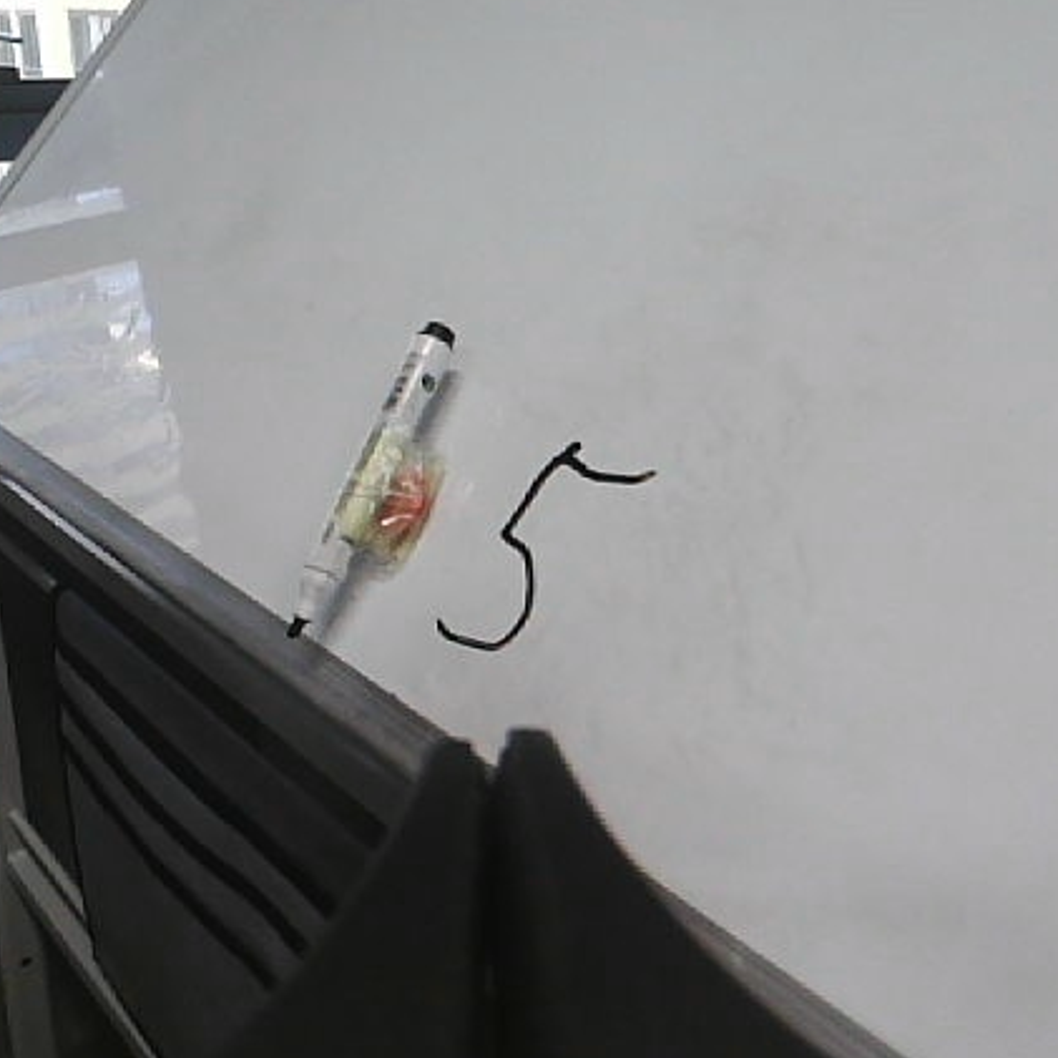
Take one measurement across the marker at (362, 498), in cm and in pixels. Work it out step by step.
Real span: about 13.3 cm
Edge pixels: (295, 638), (444, 328)
Apparent span = sqrt((444 - 295)^2 + (638 - 328)^2) = 344 px
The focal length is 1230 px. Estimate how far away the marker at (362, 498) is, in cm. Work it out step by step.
Depth = focal length * real span / apparent span = 1230 * 13.3 / 344 = 47.6 cm
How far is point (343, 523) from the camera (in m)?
0.452
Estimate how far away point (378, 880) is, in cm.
8.7
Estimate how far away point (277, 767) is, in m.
0.556
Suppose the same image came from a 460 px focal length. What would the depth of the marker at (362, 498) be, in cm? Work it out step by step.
Depth = focal length * real span / apparent span = 460 * 13.3 / 344 = 17.8 cm
